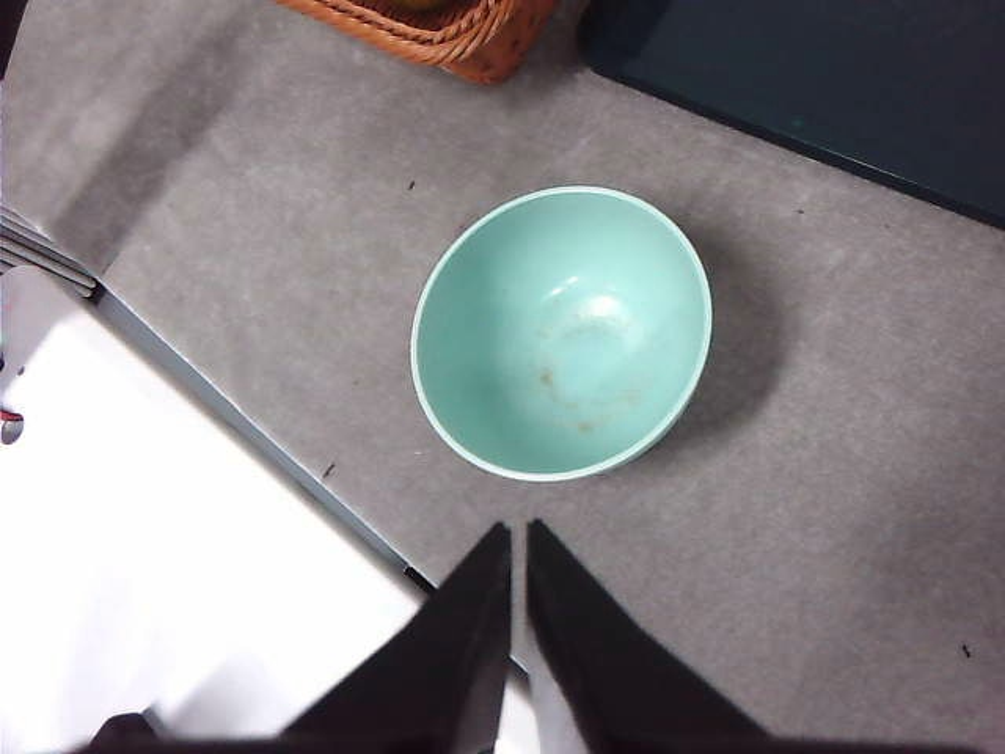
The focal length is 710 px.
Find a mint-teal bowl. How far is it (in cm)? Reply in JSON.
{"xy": [561, 330], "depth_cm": 32.7}
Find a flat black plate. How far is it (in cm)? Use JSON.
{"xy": [817, 80], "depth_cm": 31.9}
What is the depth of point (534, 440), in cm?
30.4
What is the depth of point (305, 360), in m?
0.38
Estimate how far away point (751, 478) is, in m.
0.28
